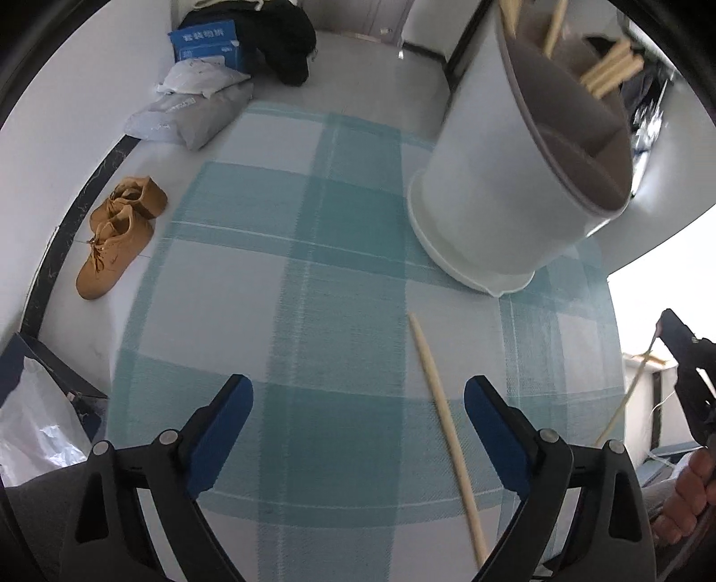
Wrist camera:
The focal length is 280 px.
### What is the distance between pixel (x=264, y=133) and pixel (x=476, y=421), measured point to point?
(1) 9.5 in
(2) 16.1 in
(1)

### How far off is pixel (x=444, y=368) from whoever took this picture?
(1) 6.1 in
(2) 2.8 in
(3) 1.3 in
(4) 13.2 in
(1)

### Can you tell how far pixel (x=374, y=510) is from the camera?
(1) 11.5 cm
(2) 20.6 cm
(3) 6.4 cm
(1)

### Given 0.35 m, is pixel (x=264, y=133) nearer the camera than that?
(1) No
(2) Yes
(2)

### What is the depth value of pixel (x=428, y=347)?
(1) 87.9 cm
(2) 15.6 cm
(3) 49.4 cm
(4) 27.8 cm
(2)

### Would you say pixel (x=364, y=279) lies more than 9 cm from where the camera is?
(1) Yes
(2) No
(1)

